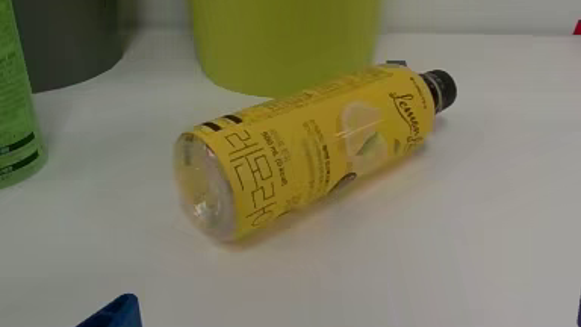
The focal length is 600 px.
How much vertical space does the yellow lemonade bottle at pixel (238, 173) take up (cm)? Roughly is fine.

6

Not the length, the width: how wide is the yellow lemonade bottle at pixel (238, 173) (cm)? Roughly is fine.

6

